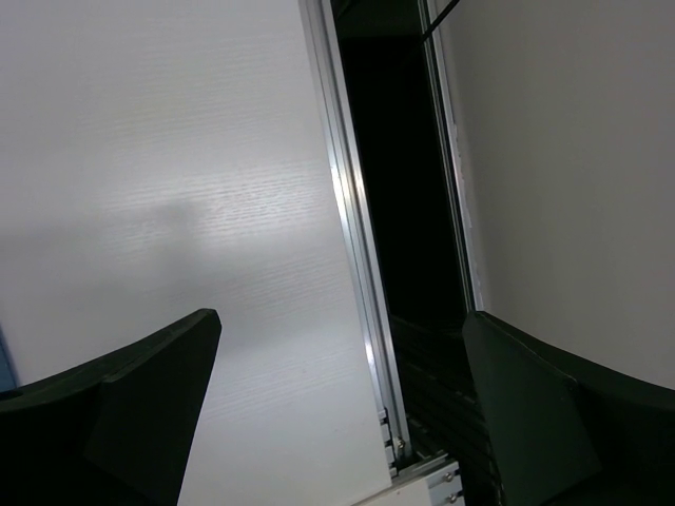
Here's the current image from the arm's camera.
Let me know the depth of the surface at (338, 171).

Approx. 424 millimeters.

Looking at this photo, is the surface at (336, 150) farther from the camera than the surface at (446, 95)?

No.

In this photo, does the surface at (63, 396) lie less than 50 millimeters from the point the shot was taken from?

No.

Identify the one closer to the camera: the surface at (428, 61) or the surface at (46, 320).

The surface at (46, 320).

Give me the direct distance from the surface at (336, 150) to the surface at (338, 171).

Approx. 21 millimeters.

distance from camera to the surface at (584, 166)?

Approx. 379 millimeters.

How far would I have to move to get from the surface at (446, 95) to the surface at (63, 396) in a straight line?

Approx. 512 millimeters.

